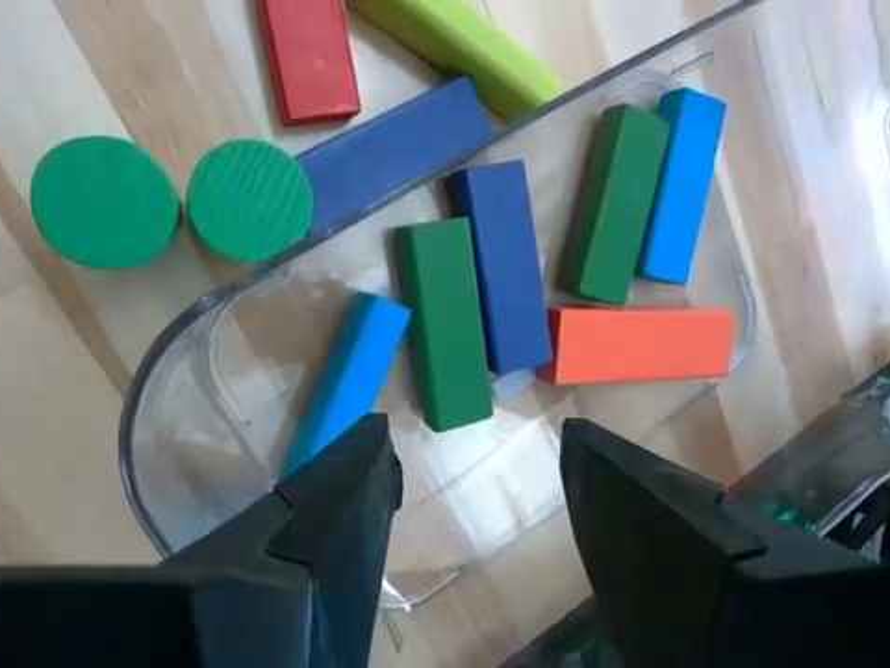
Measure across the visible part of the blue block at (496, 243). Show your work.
True size ≈ 7.4 cm
Opposite edges: (483, 165), (517, 370)
Size in the image = √((517 - 483)² + (370 - 165)²) = 208 px
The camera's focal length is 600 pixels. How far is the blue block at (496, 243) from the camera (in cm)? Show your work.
Depth = focal length × true size / size in the image = 600 × 7.4 / 208 = 21.3 cm
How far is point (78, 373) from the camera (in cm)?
18.8
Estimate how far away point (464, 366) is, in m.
0.215
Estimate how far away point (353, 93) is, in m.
0.191
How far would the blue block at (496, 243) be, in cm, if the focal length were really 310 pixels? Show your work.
Depth = focal length × true size / size in the image = 310 × 7.4 / 208 = 11.0 cm
